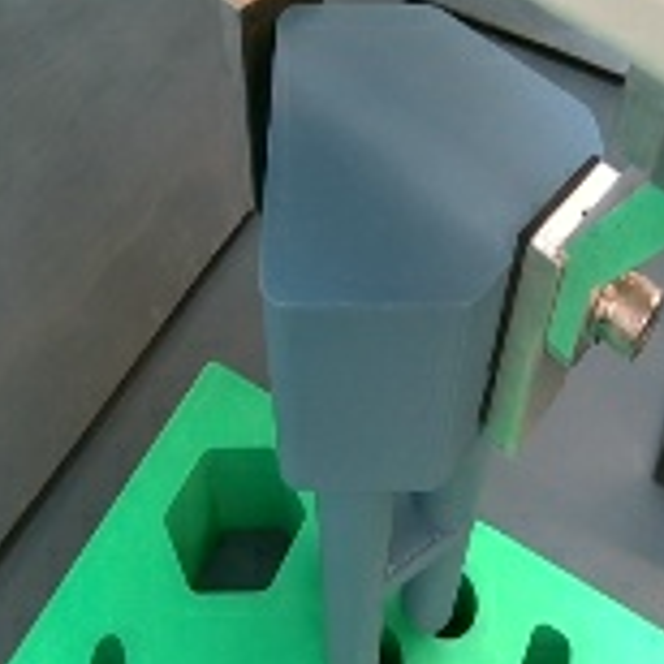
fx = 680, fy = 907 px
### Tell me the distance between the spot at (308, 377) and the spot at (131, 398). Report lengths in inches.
9.8 in

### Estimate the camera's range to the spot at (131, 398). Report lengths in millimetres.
350 mm

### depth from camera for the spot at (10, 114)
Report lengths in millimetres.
294 mm

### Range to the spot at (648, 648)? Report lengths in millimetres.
226 mm

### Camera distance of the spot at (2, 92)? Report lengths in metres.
0.290 m

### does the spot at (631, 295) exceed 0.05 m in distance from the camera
Yep

